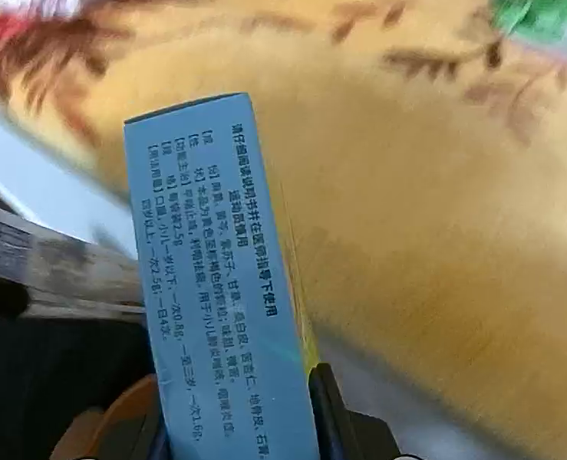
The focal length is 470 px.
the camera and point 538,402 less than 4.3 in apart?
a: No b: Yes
a: No
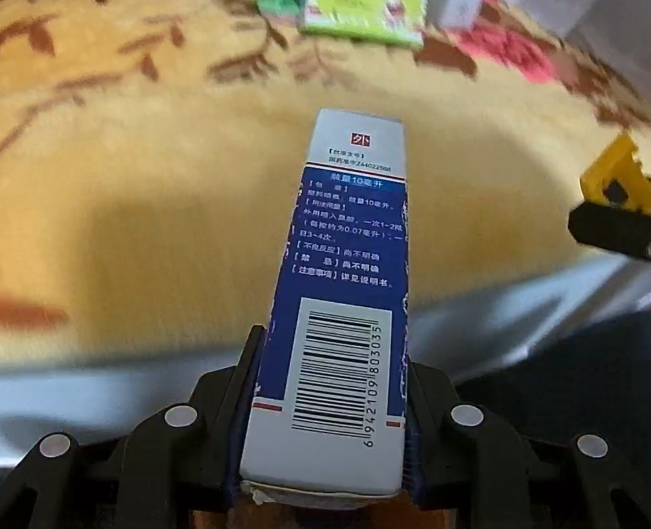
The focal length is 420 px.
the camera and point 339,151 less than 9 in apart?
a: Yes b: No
a: Yes
